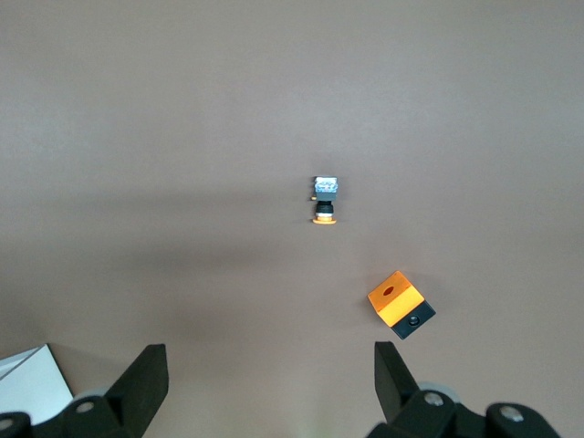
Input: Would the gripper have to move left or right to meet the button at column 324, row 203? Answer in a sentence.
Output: In this image, the button at column 324, row 203 sits on the gripper's right.
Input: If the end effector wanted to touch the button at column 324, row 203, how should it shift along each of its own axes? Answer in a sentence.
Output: The hand-frame displacement from the fingertips to the button at column 324, row 203 is 65 mm right, 39 mm up and 429 mm forward.
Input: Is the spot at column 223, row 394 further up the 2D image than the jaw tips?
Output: No.
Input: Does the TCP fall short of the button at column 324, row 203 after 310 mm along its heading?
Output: yes
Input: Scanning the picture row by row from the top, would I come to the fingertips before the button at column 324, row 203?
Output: No.
